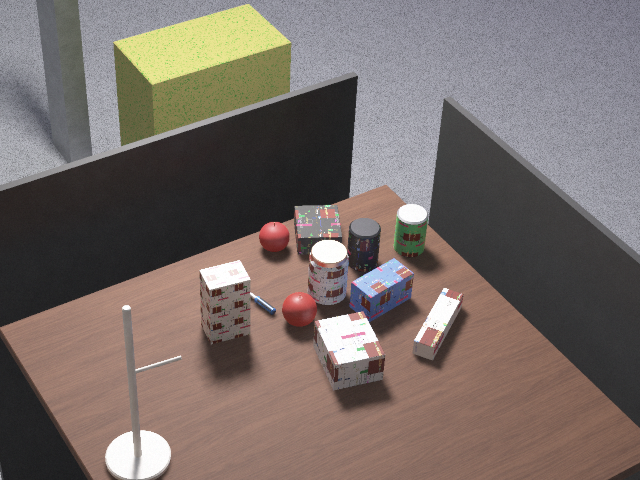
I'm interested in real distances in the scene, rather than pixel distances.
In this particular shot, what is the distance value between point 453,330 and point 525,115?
7.944 feet

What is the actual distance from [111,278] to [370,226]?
2.220ft

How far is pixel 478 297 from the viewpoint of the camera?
2974mm

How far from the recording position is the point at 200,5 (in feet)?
18.650

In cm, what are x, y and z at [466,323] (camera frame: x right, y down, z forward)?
(33.0, 18.8, 290.7)

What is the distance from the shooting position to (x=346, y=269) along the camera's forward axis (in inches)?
113.72

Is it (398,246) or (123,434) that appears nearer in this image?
(123,434)

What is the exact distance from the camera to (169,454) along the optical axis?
2.571 m

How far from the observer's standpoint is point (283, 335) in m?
2.855

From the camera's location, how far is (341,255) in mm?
2870

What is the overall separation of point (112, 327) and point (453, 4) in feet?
11.001

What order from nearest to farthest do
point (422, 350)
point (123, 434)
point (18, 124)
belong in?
point (123, 434)
point (422, 350)
point (18, 124)

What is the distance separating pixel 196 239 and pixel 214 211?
0.088 m

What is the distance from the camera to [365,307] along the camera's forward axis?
9.448 ft

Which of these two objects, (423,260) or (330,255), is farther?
(423,260)

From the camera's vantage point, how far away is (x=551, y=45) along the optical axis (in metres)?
5.551

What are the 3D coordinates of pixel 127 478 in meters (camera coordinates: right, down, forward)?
(-0.377, 0.466, 2.521)
